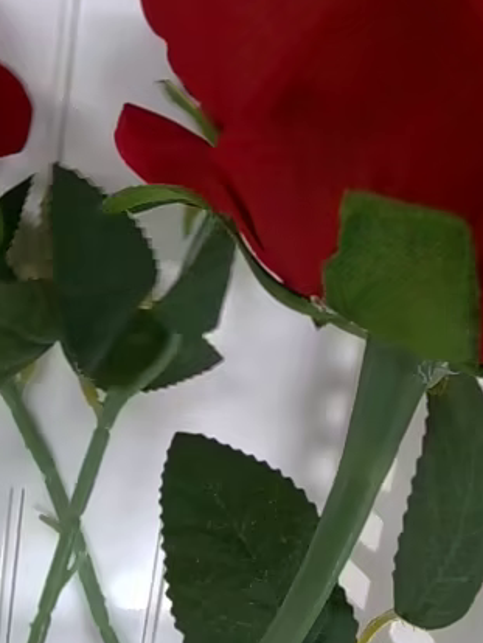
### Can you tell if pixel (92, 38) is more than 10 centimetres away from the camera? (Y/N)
Y.

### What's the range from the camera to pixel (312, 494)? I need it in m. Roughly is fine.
~0.25 metres.

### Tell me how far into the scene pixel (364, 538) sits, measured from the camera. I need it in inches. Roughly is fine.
~9 inches.

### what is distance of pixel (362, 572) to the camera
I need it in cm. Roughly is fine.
~24 centimetres.

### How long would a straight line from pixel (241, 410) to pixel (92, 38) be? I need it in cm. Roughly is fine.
~14 centimetres.

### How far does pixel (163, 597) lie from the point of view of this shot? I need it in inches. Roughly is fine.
~10 inches.

